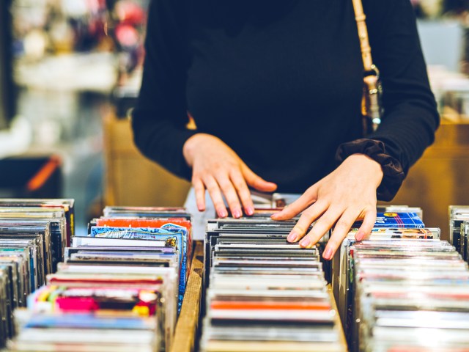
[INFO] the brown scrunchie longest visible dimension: 92mm.
